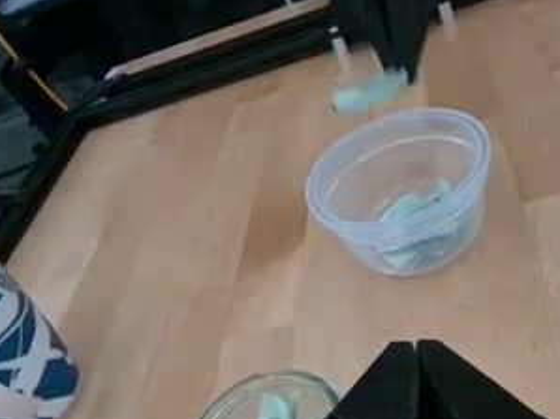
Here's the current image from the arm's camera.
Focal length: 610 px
**Which half of the photo should I crop off to keep the white plastic cup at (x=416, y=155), left or right?**
left

**If this photo were flipped horizontally, which side would the white plastic cup be on, left or right?**
left

